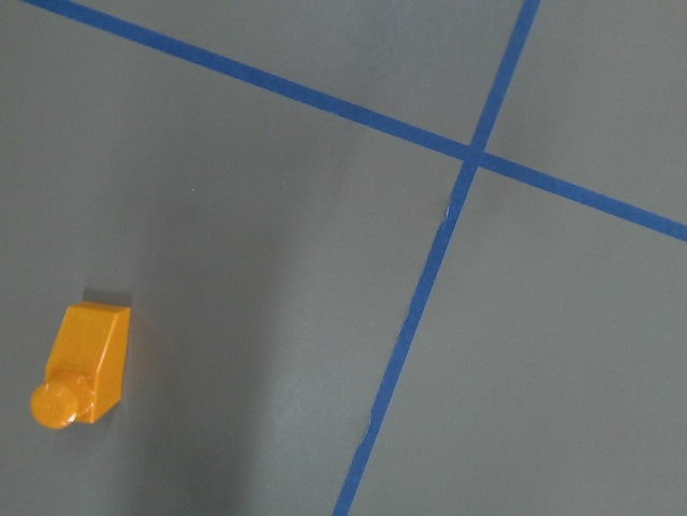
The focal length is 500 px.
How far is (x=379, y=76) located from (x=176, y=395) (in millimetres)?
243

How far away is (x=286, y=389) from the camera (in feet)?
1.08

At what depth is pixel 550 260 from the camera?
0.32 metres

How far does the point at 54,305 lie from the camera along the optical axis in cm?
32.0

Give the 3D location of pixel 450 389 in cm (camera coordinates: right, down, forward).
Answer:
(7.0, 8.9, 33.0)

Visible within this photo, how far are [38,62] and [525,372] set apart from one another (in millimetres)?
368

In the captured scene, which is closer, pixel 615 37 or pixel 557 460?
pixel 615 37

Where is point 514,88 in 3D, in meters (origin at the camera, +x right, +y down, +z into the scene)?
(0.107, -0.106, 0.313)

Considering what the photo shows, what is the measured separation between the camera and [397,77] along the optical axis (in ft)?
1.02

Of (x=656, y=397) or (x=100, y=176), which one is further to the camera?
(x=656, y=397)

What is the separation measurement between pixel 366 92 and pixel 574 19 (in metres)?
0.14

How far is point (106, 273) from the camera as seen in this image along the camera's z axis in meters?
0.32

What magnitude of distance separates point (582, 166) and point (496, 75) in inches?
3.15

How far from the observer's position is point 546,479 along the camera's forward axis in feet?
1.11

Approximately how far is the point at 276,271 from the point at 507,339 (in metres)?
0.16

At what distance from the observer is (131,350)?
324 millimetres

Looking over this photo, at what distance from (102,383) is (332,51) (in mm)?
244

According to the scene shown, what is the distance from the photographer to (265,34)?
307 mm

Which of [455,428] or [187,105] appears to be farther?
[455,428]

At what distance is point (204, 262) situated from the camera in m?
0.32

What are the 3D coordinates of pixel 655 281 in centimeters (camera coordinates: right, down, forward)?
(20.5, 1.6, 32.7)
